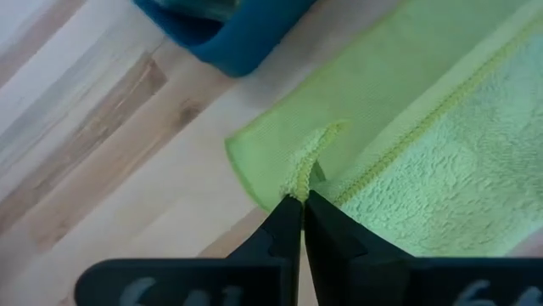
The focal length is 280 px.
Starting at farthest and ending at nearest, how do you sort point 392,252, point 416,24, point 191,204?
point 191,204, point 416,24, point 392,252

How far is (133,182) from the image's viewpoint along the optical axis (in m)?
0.232

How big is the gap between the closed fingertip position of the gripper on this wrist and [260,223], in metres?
0.097

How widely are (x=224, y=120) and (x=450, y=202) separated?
0.162 meters

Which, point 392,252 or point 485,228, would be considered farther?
point 485,228

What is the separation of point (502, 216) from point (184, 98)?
9.11 inches

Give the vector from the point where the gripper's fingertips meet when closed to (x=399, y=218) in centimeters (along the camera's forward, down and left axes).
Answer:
(5.5, 1.9, -6.5)

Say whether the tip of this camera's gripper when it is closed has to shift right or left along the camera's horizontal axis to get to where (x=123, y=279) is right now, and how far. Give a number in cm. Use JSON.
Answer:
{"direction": "left", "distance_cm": 3.0}

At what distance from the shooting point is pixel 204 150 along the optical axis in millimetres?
217

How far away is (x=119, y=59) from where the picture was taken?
9.78 inches

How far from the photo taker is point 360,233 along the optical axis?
2.74 inches

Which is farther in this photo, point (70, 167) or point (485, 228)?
point (70, 167)

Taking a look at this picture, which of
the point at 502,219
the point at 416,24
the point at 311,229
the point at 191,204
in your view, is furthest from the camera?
the point at 191,204

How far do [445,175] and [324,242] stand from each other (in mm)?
126

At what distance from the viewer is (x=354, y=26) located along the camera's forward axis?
0.196m

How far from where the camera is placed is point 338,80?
189 millimetres

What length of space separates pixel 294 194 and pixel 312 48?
140mm

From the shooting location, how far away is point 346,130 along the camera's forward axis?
0.181 m

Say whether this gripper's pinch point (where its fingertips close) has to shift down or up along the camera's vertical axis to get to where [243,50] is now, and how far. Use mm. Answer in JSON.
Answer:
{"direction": "up", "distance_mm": 88}

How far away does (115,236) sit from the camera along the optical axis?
9.12 inches

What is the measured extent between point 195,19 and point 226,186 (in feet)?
0.461

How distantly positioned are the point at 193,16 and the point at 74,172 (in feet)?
0.580

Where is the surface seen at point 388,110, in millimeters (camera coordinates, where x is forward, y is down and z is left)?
(176, -30, -73)

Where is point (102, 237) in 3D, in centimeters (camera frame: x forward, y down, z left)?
(23.5, 7.0, 14.8)

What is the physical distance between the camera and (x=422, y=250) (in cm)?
16.1

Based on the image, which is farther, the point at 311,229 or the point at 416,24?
the point at 416,24

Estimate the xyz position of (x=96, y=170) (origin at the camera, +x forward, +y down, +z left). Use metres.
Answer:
(0.243, 0.013, 0.159)
